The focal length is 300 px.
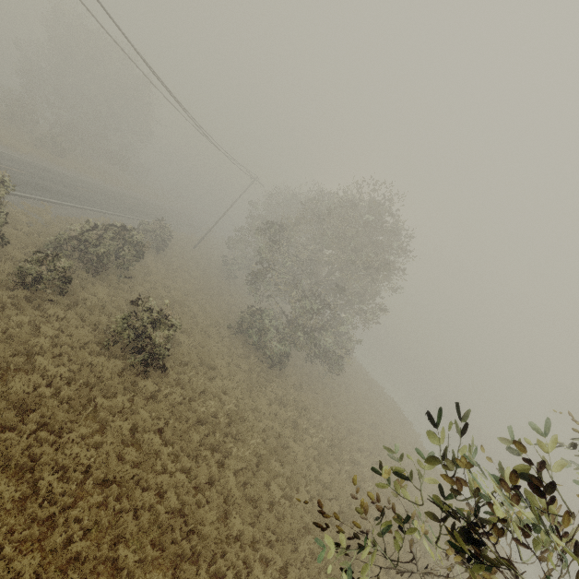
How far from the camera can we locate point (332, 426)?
1864cm

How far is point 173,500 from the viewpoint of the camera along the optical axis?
28.1 ft

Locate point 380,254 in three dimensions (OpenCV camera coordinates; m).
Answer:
(6.69, -2.60, 21.78)

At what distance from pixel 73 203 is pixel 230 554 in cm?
2659

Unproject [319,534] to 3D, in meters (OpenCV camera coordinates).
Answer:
(1.12, 9.19, 11.09)

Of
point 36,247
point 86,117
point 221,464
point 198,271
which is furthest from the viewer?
point 86,117

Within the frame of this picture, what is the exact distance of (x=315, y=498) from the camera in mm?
12759

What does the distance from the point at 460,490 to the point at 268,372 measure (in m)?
18.6

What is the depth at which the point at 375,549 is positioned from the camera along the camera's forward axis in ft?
9.28

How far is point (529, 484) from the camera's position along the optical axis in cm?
202

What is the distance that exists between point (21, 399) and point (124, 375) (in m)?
3.53

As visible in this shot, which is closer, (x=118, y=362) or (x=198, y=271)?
(x=118, y=362)

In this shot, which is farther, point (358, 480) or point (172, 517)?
point (358, 480)

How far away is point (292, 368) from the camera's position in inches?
948

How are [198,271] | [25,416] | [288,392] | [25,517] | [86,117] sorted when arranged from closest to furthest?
1. [25,517]
2. [25,416]
3. [288,392]
4. [198,271]
5. [86,117]

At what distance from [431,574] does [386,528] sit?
51 cm

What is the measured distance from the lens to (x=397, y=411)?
110 ft

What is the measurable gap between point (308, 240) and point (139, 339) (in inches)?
647

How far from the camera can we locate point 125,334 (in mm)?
12177

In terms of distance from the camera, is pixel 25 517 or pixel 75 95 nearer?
pixel 25 517
